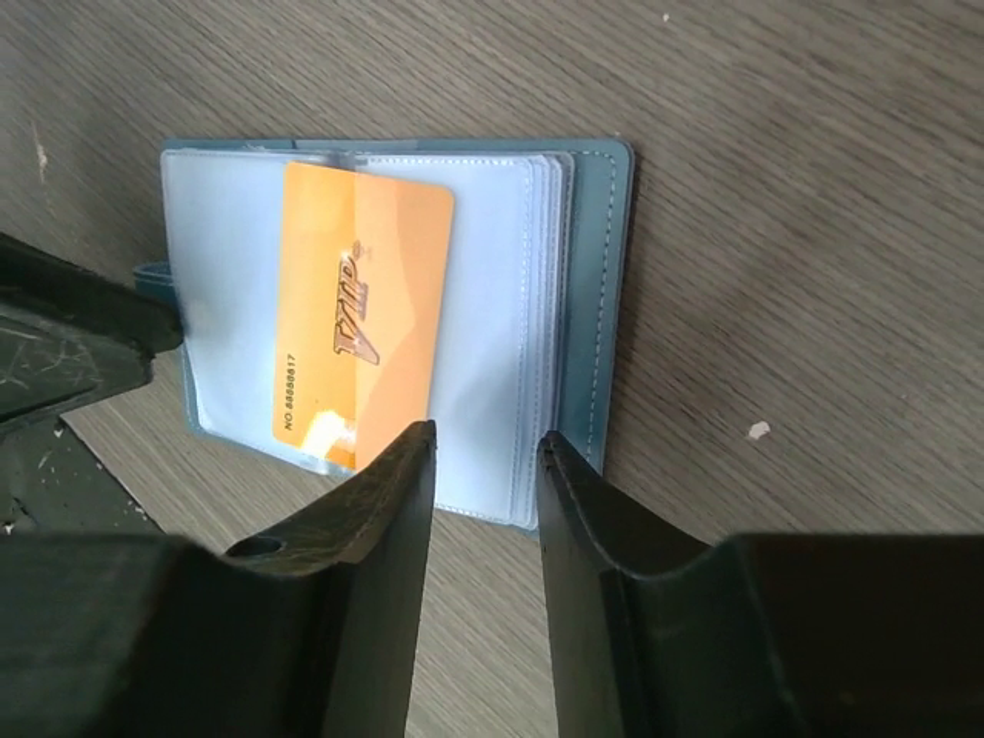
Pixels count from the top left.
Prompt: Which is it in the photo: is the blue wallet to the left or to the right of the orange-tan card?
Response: right

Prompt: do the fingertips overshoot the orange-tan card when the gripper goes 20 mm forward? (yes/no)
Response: No.

